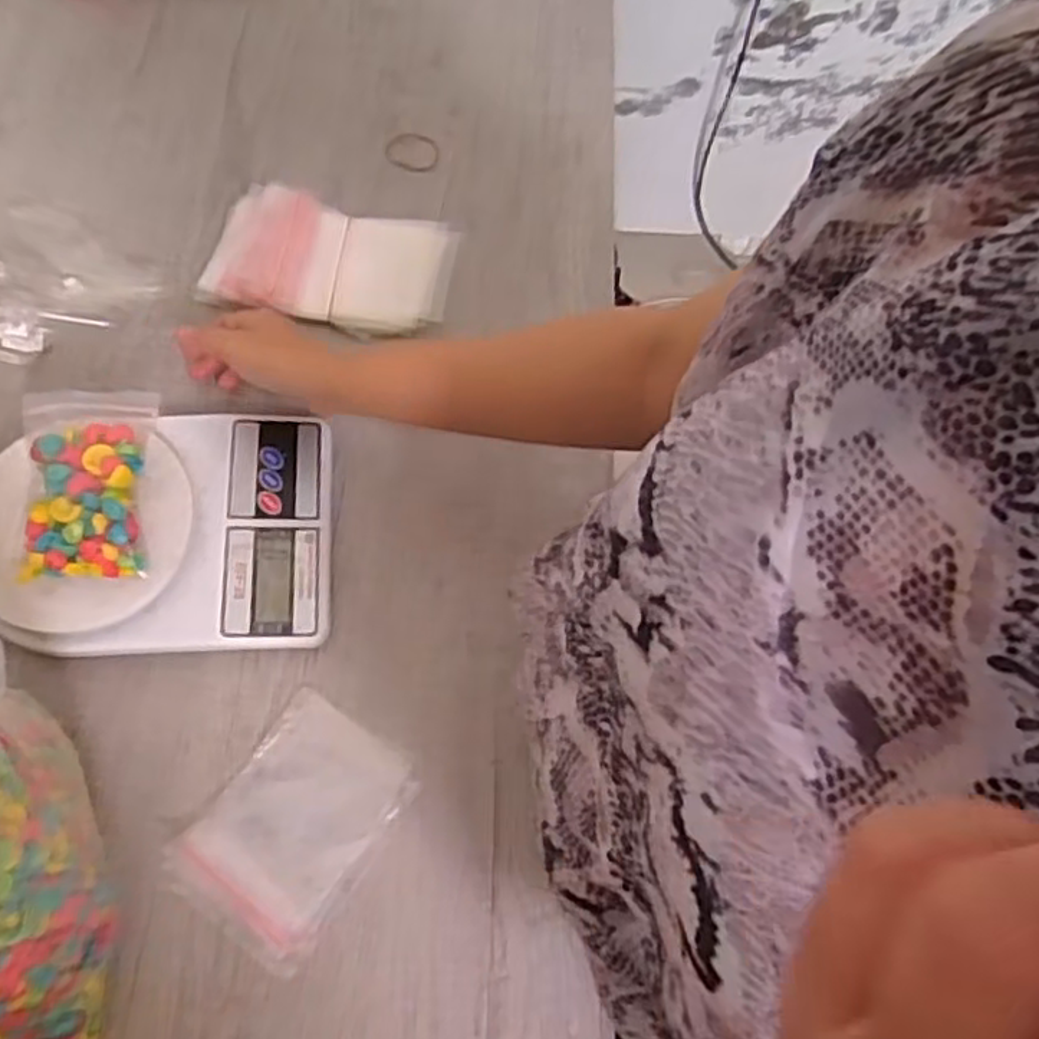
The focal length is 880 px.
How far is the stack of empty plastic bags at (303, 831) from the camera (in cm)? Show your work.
Edges: (377, 735), (221, 921)
Actual size ≈ 13.4 cm
Size in pixels = sqrt((377 - 221)^2 + (921 - 735)^2) = 243 px
Distance = focal length * actual size / size in pixels = 880 * 13.4 / 243 = 48.5 cm
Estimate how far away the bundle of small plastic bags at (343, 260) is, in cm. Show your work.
Edges: (216, 242), (445, 295)
Actual size ≈ 16.5 cm
Size in pixels = sqrt((445 - 216)^2 + (295 - 242)^2) = 235 px
Distance = focal length * actual size / size in pixels = 880 * 16.5 / 235 = 61.8 cm
